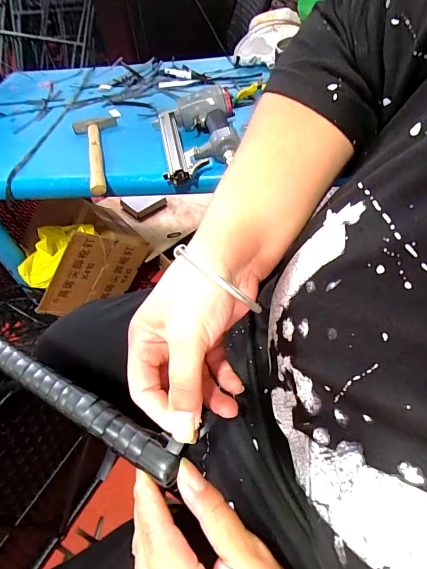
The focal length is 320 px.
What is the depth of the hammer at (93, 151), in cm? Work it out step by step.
Edge pixels: (83, 120), (104, 194)
True size parallel to the image plane ≈ 15.6 cm
Apparent size = √((104 − 83)² + (194 − 120)²) = 77 px
Depth = focal length × true size / apparent size = 320 × 15.6 / 77 = 64.8 cm
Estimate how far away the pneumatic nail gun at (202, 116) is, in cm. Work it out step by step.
Edge pixels: (184, 96), (184, 183)
True size parallel to the image plane ≈ 16.6 cm
Apparent size = 183 − 96 = 87 px
Depth = focal length × true size / apparent size = 320 × 16.6 / 87 = 61.1 cm
